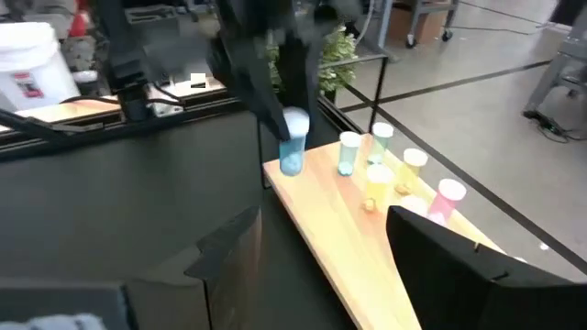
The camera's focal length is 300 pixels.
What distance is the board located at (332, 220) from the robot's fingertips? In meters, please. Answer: 0.264 meters.
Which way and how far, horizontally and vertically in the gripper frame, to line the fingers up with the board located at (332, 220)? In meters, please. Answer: Right: 0.035 meters, down: 0.136 meters.
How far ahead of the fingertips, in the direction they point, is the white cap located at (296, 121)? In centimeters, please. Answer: 15.7 centimeters.
